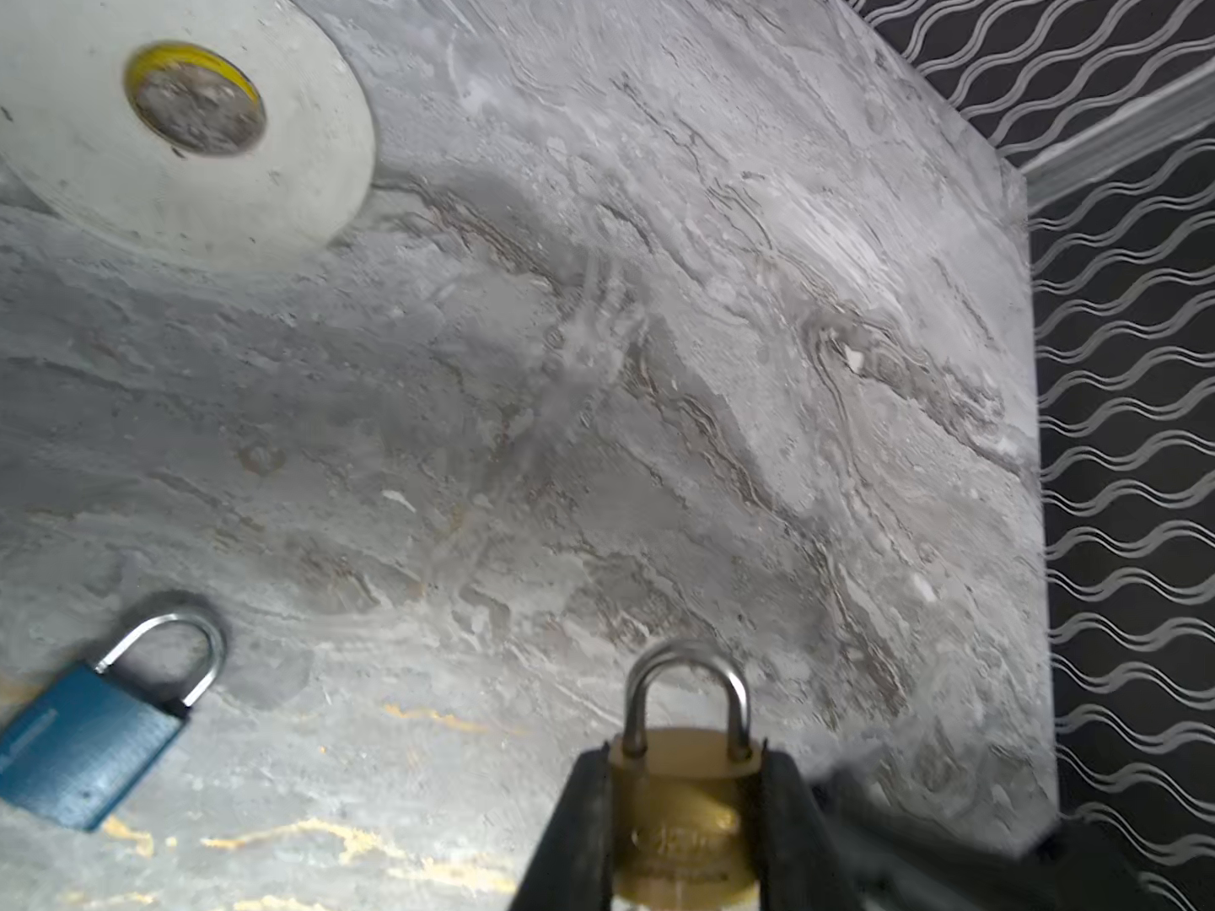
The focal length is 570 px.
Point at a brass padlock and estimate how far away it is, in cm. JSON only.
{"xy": [683, 830], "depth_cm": 7.7}
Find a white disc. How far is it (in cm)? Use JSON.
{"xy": [165, 121], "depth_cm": 21.6}
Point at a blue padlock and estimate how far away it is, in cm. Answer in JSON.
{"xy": [82, 744], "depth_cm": 17.5}
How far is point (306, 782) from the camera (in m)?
0.215
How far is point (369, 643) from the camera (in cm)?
23.3
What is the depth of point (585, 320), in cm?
30.9
